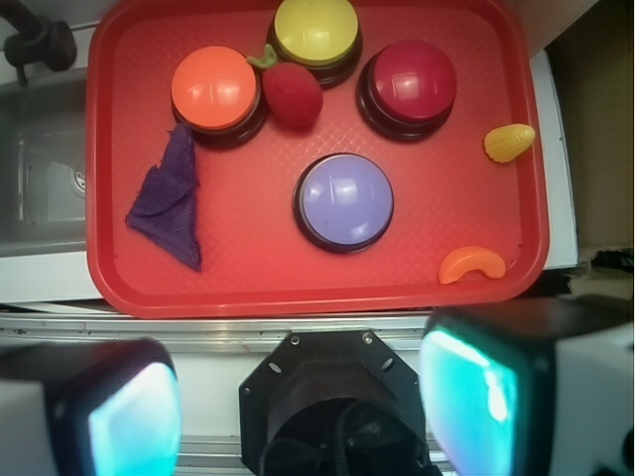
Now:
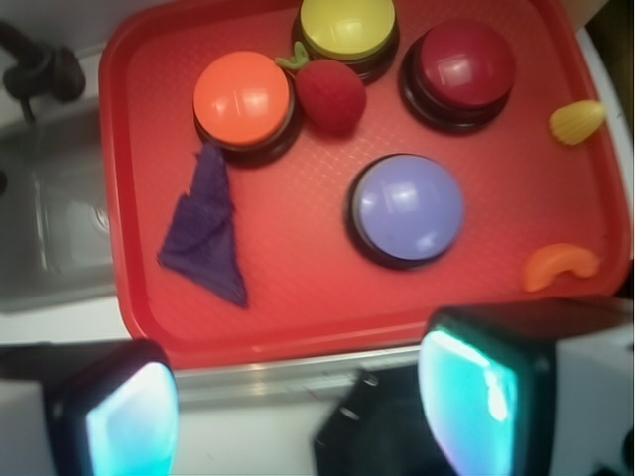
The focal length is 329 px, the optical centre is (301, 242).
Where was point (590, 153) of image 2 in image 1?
[517, 171]
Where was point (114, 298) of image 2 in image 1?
[83, 252]
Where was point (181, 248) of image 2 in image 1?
[147, 213]
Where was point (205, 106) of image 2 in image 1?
[182, 90]
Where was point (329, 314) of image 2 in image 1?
[271, 285]
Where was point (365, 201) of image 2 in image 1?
[313, 191]
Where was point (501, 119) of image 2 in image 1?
[441, 133]
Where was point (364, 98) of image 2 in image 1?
[321, 101]
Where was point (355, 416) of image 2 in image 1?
[278, 370]
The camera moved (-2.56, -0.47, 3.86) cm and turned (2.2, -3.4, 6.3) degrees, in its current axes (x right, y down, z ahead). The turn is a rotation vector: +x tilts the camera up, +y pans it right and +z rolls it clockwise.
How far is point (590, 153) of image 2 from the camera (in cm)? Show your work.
In image 1: (517, 171)
Lens distortion: too large to triangulate
Estimated depth ≈ 24.7 cm
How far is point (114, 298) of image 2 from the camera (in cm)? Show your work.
In image 1: (83, 252)
Lens distortion: too large to triangulate
Estimated depth ≈ 26.3 cm
